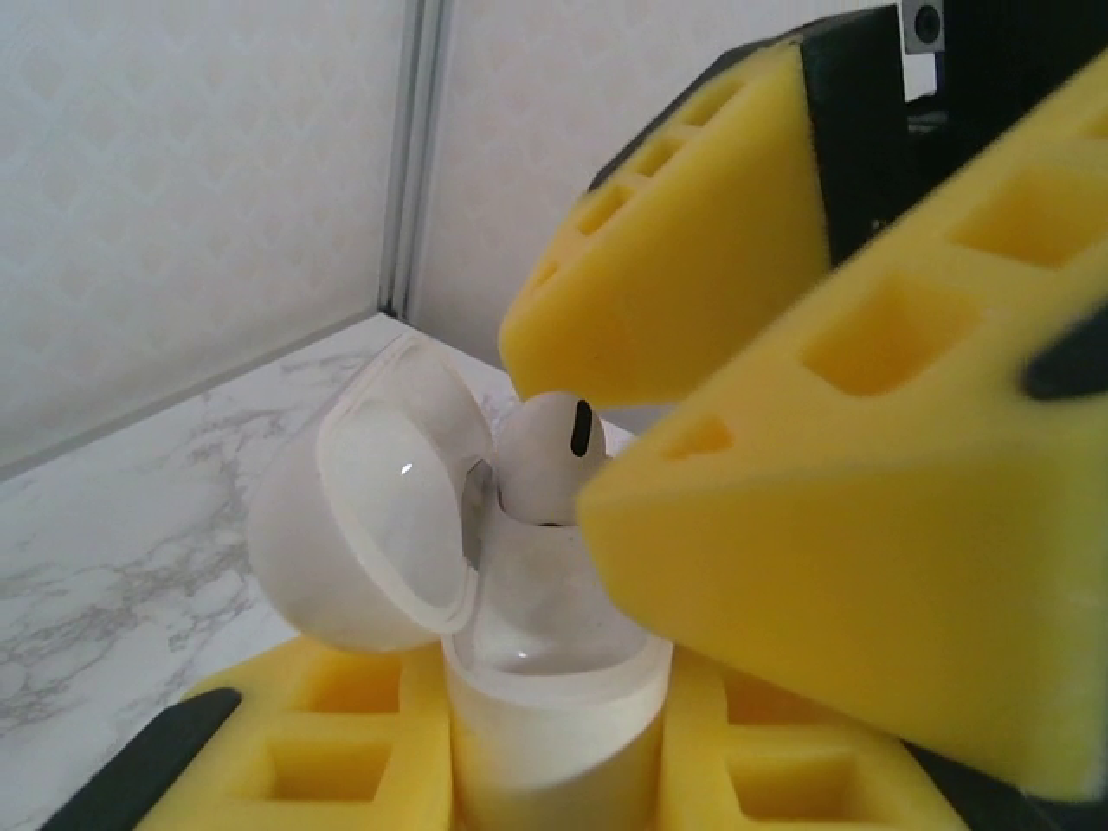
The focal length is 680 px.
distance camera to the lid seen at (336,580): 5.8 centimeters
required jaw opening for the lid seen at (336,580): 2.3 centimeters
the whitish earbud seen at (551,449) camera depth: 8.9 centimeters
